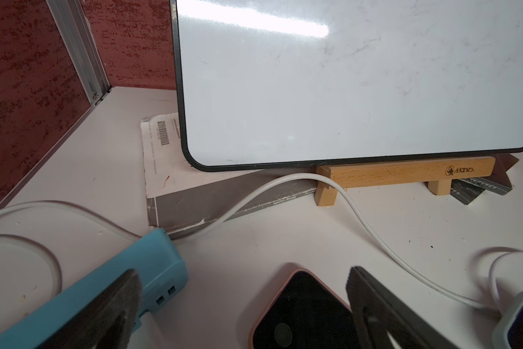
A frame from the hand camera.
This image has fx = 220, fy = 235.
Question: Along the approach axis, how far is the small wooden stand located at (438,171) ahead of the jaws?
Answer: 0.129 meters ahead.

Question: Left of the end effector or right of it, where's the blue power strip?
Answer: Hmm, left.

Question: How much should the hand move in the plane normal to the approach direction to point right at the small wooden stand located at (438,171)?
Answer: Shift 0.202 meters right and 0.026 meters down.

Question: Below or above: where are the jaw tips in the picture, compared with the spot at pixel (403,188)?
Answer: In the picture, the jaw tips are below the spot at pixel (403,188).

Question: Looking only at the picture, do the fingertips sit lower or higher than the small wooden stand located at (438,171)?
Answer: In the picture, the fingertips appear lower than the small wooden stand located at (438,171).

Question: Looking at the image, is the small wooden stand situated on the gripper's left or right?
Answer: It's right for the small wooden stand.

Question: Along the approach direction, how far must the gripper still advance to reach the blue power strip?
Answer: 0.041 meters forward.

